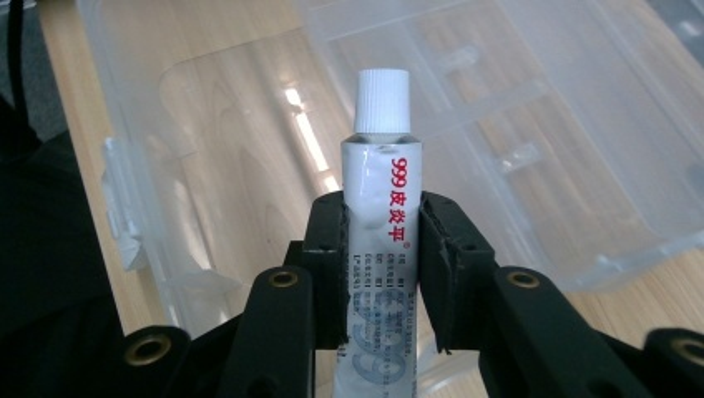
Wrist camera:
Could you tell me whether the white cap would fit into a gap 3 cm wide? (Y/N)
Y
